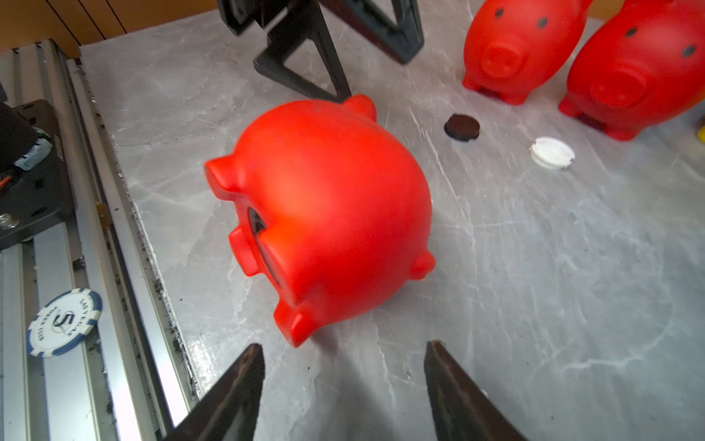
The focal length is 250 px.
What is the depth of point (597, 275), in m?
0.174
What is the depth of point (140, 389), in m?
0.145
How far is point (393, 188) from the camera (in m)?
0.100
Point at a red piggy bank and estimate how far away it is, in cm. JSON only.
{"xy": [324, 184], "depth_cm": 9.0}
